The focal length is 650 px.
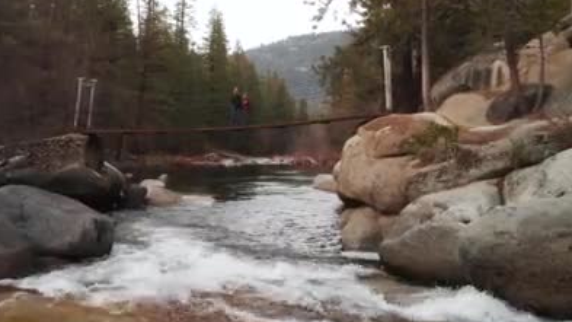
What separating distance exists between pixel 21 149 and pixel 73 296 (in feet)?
26.0

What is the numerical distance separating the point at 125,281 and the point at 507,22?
28.2 feet

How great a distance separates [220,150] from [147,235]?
35.3 m

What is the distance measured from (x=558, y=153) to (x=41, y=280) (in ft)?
20.9

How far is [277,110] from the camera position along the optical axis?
61622 mm

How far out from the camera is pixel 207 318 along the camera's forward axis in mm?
5948

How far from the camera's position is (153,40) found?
32.7m

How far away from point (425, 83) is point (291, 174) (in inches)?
497

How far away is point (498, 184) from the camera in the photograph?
332 inches

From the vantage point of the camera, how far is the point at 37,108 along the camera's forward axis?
16727 mm

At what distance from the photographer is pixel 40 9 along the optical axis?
19.6m

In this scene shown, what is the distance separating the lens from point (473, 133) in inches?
387

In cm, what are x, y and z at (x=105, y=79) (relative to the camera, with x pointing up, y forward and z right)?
(366, 2872, -812)

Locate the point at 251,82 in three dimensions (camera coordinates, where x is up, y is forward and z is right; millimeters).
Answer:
(6853, 56361, -3055)

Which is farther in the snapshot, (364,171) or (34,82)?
(34,82)

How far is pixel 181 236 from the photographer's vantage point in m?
10.7

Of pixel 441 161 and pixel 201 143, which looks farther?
pixel 201 143

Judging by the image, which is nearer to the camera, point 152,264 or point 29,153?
point 152,264

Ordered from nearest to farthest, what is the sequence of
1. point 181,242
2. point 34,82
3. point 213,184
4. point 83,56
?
point 181,242
point 34,82
point 213,184
point 83,56

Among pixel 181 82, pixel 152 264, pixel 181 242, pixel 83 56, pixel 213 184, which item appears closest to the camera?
pixel 152 264

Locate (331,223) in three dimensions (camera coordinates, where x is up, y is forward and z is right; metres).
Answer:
(-1.18, 12.38, 0.85)

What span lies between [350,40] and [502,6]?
28.9 ft

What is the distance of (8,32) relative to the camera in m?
14.0
